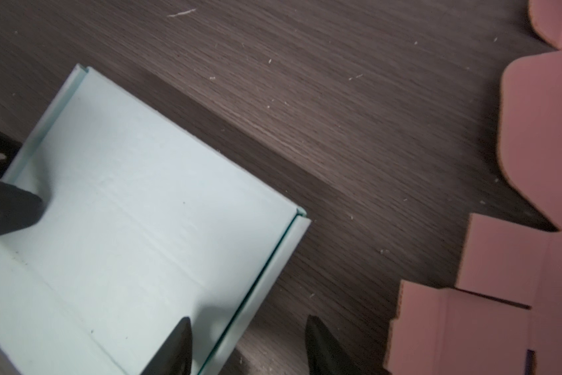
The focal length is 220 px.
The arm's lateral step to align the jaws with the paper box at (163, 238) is forty-one millimetres left.
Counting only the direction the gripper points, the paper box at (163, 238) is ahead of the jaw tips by twenty-seven millimetres.
